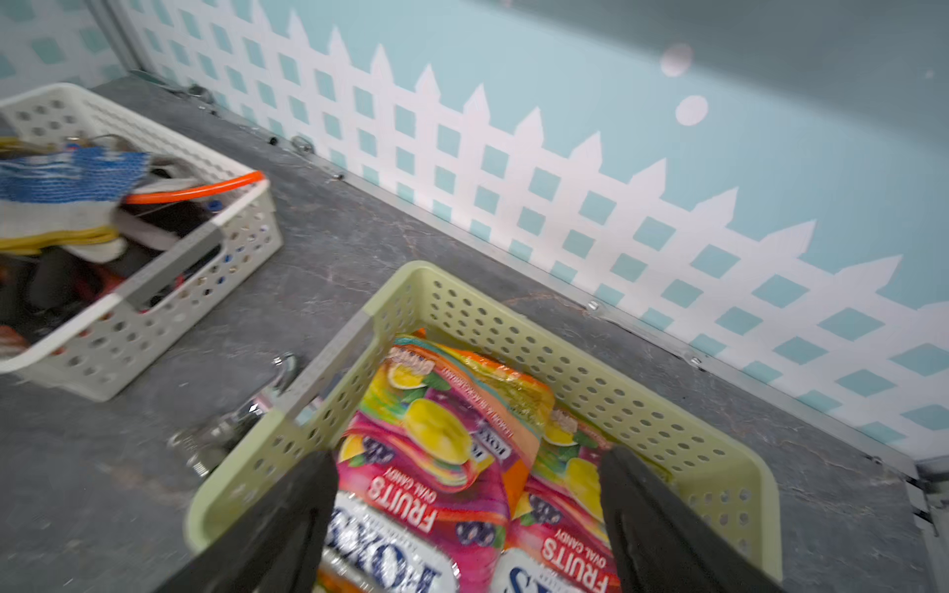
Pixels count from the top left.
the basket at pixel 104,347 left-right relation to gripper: left
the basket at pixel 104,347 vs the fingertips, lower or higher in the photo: higher
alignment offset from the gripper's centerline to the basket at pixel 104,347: left 269 millimetres; down 58 millimetres
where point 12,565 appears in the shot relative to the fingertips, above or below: below
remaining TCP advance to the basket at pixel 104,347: 135 millimetres
